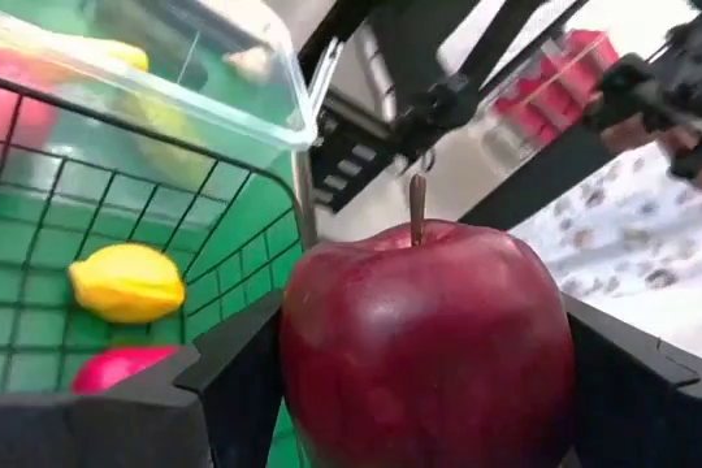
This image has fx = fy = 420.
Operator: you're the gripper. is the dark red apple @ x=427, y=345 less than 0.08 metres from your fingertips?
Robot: Yes
